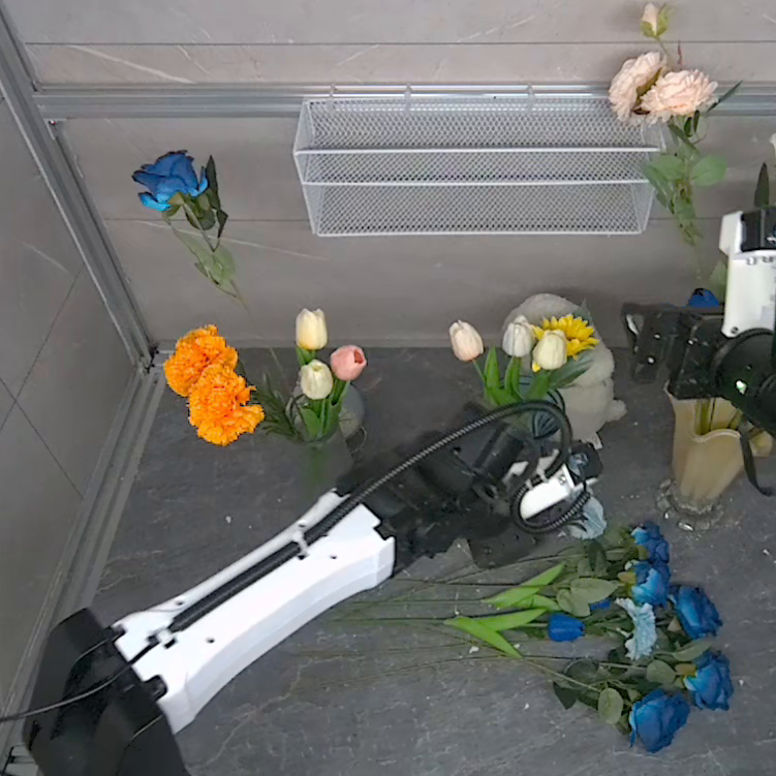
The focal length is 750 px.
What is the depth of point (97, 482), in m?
1.124
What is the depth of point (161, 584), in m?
0.972
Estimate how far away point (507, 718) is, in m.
0.861
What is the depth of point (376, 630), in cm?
92.6
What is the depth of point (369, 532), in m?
0.522
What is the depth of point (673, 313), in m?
0.560
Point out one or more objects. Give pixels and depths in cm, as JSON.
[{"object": "blue rose low", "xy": [711, 683], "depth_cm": 83.6}, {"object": "peach carnation top", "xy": [641, 86], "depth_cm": 82.2}]
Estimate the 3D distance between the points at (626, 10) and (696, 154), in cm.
19.8
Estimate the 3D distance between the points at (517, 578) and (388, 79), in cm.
64.1
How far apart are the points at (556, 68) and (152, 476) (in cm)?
77.5
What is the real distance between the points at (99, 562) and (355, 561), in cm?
64.9
